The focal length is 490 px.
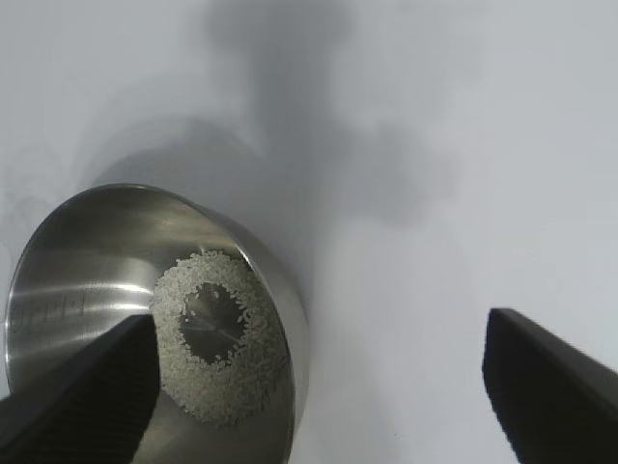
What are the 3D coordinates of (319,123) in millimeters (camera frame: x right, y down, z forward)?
(5, -64, 326)

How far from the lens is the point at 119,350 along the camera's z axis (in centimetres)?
10.0

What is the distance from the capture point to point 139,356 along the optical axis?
0.109 metres

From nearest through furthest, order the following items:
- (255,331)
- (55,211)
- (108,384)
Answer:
(108,384)
(55,211)
(255,331)

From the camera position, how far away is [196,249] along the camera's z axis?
34.6cm

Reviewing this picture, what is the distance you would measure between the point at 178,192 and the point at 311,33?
0.476ft

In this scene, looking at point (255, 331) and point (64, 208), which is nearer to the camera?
point (64, 208)

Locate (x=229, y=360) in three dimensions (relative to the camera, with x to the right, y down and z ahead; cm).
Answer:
(-5.6, 9.5, 33.8)

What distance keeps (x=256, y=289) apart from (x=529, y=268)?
0.555 feet

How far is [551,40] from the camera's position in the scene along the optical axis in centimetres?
28.1

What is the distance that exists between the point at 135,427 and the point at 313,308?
0.719 ft

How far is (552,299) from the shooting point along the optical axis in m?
0.277

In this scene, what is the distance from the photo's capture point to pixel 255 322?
1.091ft

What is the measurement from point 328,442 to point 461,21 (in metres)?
0.272

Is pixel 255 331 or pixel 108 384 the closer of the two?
pixel 108 384

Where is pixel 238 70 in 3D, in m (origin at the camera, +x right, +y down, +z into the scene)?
(-0.052, -0.105, 0.346)

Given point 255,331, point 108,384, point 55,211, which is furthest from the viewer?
point 255,331

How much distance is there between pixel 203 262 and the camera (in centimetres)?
34.5

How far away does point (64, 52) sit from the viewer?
1.308ft

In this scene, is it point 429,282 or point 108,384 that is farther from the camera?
point 429,282

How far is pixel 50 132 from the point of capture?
0.401m

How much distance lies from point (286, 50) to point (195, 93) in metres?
0.074

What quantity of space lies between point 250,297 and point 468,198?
0.506 feet
